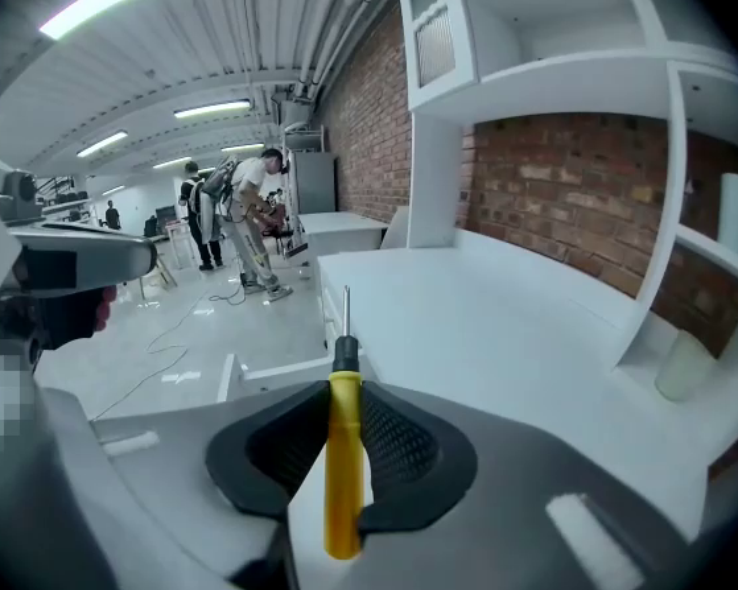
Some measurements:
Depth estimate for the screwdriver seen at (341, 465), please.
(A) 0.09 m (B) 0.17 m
(A)
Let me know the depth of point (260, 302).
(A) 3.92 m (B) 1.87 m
(B)
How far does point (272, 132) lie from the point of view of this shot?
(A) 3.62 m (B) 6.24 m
(A)
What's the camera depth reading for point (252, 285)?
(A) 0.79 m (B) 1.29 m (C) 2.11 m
(C)
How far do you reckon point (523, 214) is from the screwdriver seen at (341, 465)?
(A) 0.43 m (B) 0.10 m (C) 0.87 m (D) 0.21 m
(C)
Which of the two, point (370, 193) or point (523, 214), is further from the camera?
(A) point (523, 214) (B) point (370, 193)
(B)
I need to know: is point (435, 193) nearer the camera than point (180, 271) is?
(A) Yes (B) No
(A)
